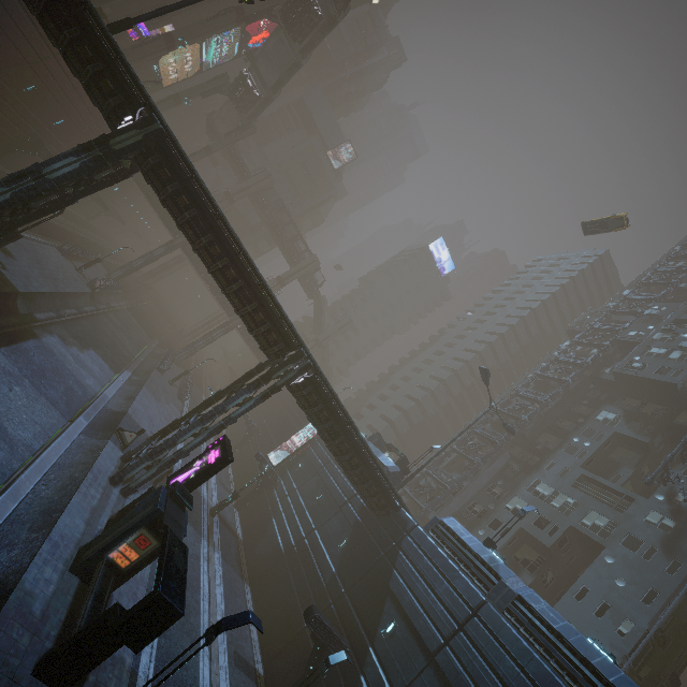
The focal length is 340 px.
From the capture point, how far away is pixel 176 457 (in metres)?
18.6

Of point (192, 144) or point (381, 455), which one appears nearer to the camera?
point (381, 455)

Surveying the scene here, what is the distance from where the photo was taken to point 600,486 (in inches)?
1321

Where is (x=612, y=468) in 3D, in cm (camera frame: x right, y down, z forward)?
(2759, 1283, 3525)

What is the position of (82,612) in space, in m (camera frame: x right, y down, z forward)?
(-8.00, 8.23, 10.51)

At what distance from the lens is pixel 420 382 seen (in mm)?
64188

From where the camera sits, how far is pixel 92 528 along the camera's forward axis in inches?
570

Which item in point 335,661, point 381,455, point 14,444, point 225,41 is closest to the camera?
point 335,661

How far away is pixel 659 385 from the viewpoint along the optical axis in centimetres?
3631

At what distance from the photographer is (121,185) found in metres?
55.4

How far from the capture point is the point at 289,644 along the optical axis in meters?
20.2

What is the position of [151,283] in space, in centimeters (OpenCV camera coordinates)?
(-4351, -1353, 7800)

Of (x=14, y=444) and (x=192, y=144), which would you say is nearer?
(x=14, y=444)

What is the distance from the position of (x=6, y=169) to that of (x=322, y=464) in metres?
44.7

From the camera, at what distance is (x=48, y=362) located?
71.8ft

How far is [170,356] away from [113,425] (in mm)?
22961

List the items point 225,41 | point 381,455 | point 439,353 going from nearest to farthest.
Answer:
point 381,455 → point 225,41 → point 439,353

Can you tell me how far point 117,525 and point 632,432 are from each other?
148 ft

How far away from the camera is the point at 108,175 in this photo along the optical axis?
1783cm

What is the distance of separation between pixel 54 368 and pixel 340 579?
75.1ft

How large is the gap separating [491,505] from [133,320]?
51.9 meters

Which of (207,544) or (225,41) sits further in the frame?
(225,41)

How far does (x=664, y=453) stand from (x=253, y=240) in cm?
7616
